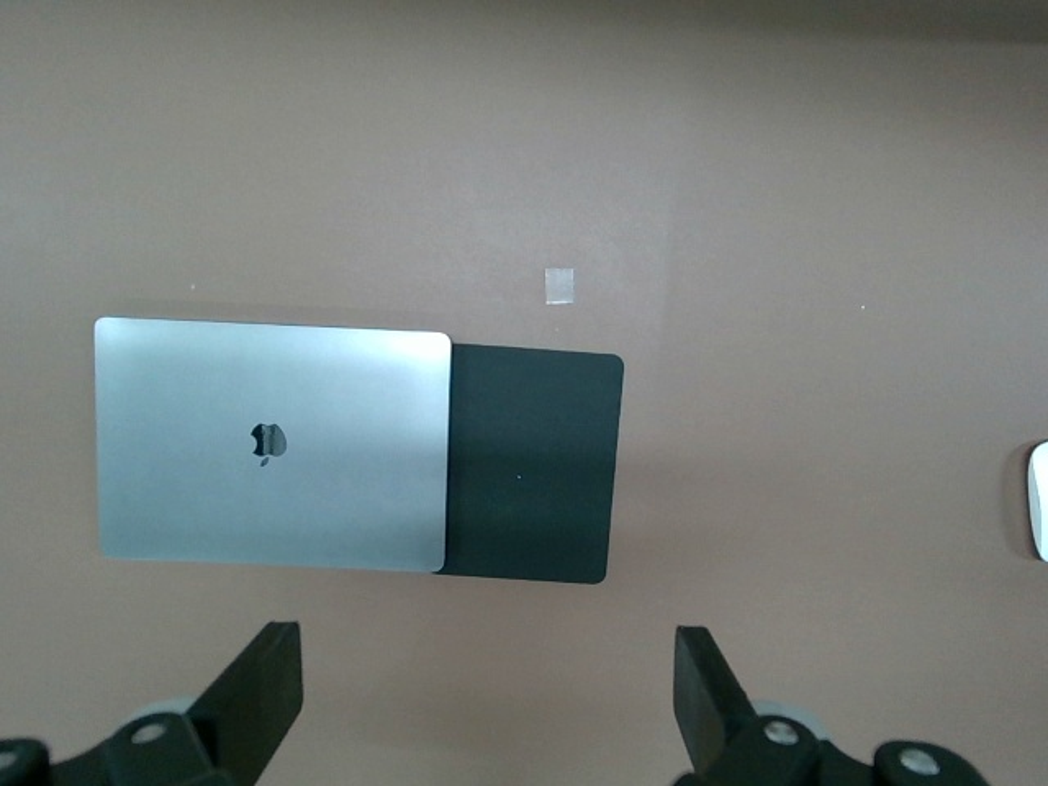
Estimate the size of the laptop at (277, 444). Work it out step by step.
Physical size ≈ 30.0 cm
Endpoints: (97, 436), (447, 452)
Apparent size = √((447 - 97)² + (452 - 436)²) = 350 px
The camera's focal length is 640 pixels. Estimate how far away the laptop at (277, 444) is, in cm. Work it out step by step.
Distance = focal length · physical size / apparent size = 640 · 30.0 / 350 = 54.9 cm
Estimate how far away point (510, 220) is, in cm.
53.8
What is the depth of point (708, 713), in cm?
11.8
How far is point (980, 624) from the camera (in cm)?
58.2
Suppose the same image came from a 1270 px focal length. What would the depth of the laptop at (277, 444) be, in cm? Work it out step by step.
Distance = focal length · physical size / apparent size = 1270 · 30.0 / 350 = 108.9 cm
